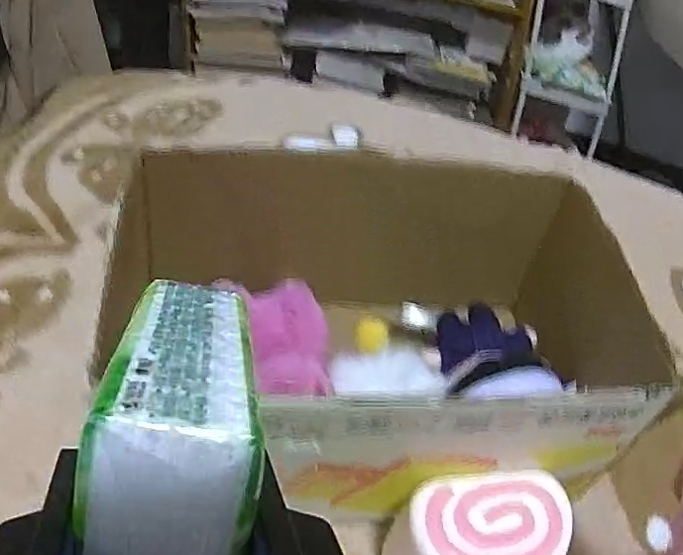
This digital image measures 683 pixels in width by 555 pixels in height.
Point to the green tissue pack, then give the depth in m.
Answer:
(173, 448), 0.080 m

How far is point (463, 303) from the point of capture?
39.1 cm

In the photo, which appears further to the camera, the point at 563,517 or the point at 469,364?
the point at 469,364

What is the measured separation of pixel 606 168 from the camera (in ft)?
2.072

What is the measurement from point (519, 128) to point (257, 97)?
906 millimetres

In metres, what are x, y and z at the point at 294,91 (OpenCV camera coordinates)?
(-0.043, -0.198, 0.635)

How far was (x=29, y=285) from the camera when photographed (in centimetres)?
37.1

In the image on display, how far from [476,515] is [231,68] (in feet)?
3.708

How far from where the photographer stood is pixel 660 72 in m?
1.360

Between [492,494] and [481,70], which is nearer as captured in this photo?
[492,494]

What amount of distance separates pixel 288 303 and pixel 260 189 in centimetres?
6.0

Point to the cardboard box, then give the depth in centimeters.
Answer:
(608, 269), 30.0 centimeters

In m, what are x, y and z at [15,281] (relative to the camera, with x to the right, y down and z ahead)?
(-0.218, 0.002, 0.371)

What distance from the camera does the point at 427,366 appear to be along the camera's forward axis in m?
0.292

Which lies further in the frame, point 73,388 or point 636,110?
point 636,110

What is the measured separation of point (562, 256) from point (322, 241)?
14.1 cm

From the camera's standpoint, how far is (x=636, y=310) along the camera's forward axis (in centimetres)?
27.4

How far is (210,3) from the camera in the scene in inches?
43.53

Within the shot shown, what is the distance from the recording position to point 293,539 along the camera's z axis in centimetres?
9.0
